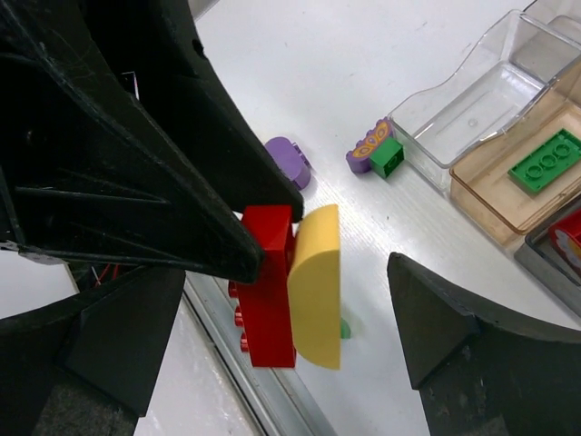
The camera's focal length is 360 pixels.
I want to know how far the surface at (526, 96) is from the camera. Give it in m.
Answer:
0.37
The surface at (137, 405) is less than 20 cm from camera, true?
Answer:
yes
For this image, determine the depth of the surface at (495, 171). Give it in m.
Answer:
0.36
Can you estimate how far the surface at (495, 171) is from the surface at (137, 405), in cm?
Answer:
36
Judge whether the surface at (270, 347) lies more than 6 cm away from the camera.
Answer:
yes
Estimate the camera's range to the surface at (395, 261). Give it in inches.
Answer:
6
